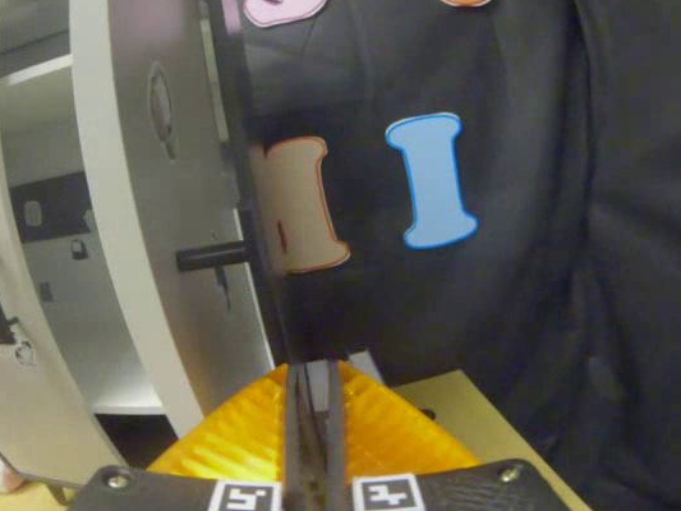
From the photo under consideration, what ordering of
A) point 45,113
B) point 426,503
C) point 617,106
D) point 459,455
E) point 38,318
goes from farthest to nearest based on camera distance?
point 617,106
point 45,113
point 38,318
point 459,455
point 426,503

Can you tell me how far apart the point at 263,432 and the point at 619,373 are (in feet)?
3.18

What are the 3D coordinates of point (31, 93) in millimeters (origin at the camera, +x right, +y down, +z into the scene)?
(-346, -193, 330)

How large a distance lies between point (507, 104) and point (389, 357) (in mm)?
608

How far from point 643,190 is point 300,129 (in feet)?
2.14

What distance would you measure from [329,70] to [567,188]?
0.53m

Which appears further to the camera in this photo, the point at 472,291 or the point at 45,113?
the point at 472,291

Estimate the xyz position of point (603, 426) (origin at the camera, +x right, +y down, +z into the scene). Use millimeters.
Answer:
(672, 520, 811)

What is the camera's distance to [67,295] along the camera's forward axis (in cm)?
57.4

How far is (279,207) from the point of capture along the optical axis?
2.361 ft

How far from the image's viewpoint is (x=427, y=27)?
25.79 inches

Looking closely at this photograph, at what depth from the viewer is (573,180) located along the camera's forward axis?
721 millimetres

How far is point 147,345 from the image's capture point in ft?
0.36

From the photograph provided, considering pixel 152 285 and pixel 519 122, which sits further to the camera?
pixel 519 122

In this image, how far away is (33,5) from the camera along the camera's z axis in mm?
321

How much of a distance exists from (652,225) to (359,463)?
77.0 cm

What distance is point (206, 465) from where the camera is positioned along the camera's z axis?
8.5cm

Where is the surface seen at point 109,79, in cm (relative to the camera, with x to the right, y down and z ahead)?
(-6.3, -5.2, 8.9)

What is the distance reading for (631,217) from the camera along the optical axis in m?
0.64

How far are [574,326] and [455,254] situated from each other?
381 millimetres

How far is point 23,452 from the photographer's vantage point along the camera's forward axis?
0.36 meters

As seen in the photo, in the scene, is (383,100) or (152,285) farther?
(383,100)

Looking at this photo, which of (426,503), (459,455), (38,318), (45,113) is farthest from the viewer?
(45,113)
